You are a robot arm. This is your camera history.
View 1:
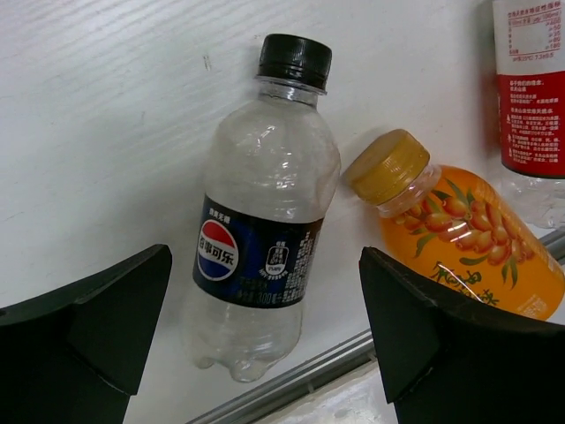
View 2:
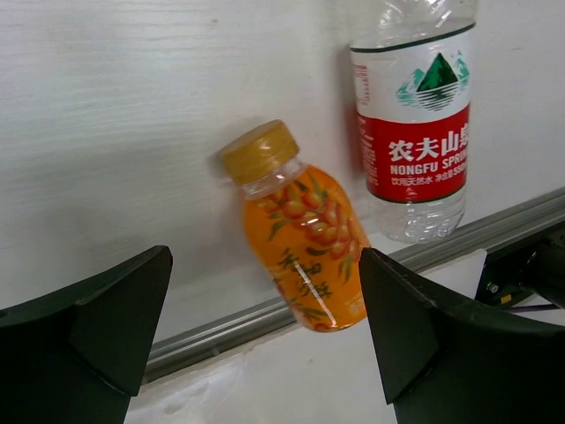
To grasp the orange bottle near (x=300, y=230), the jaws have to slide right.
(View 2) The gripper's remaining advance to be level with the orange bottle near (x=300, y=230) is 0.021m.
